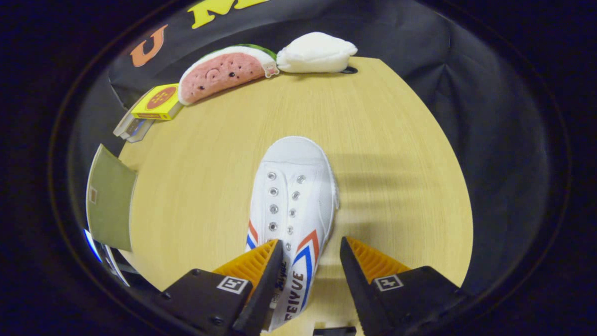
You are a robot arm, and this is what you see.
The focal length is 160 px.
(1) Checking: how far is the spot at (339, 151) from my camera right now?
Options: 36.8 cm | 20.7 cm
Solution: 20.7 cm
(2) distance from the spot at (427, 215) to the bench at (387, 141)?
Options: 12.9 cm | 25.5 cm | 50.4 cm
Solution: 12.9 cm
(3) Depth reading at the bench at (387, 141)?
Options: 83.4 cm | 10.0 cm | 41.1 cm | 20.3 cm
Solution: 20.3 cm
(4) How much distance separates the camera from the spot at (387, 213)?
Options: 15.3 cm | 25.0 cm
Solution: 15.3 cm
(5) Is it the spot at (229, 174) or the spot at (311, 116) that's closer to the camera?
Options: the spot at (311, 116) | the spot at (229, 174)
Solution: the spot at (229, 174)
